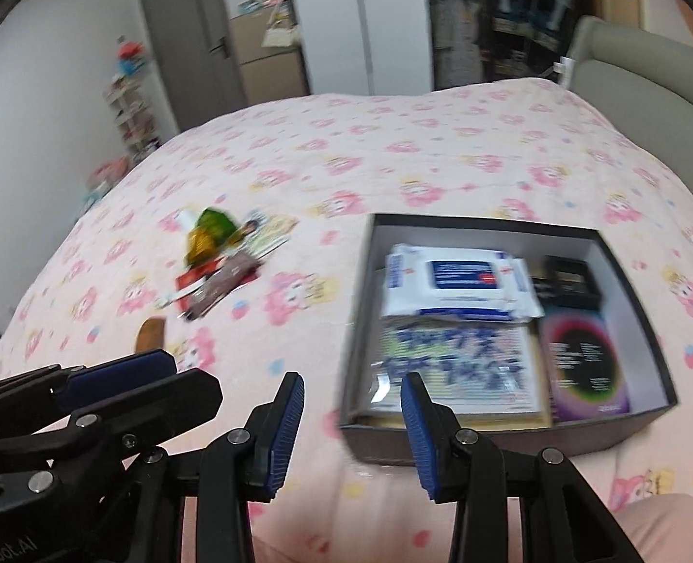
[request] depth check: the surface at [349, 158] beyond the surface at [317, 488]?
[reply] yep
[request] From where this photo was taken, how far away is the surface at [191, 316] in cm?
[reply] around 38.7 centimeters
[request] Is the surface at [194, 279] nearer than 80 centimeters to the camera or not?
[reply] yep
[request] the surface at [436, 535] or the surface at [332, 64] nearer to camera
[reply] the surface at [436, 535]
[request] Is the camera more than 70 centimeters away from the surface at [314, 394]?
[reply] nope
